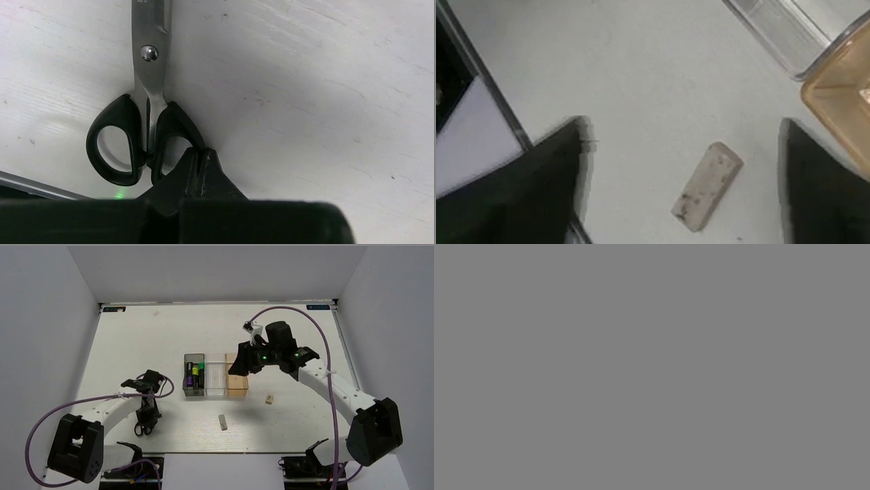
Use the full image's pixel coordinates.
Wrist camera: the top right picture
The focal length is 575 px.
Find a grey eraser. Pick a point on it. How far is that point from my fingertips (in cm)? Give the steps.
Where the fingertips would meet: at (683, 129), depth ~ 14.9 cm
Grey eraser: at (708, 186), depth ~ 34.3 cm
Ahead = object depth - fingertip depth = 34.3 - 14.9 = 19.4 cm
Right of the fingertips ~ 0.7 cm
Down from the fingertips ~ 5.6 cm
Distance = sqrt(ahead**2 + right**2 + down**2) = sqrt(19.4**2 + 0.7**2 + 5.6**2) = 20.2 cm
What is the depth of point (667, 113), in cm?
37.4
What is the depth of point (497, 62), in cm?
46.5
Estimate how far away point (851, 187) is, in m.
0.098
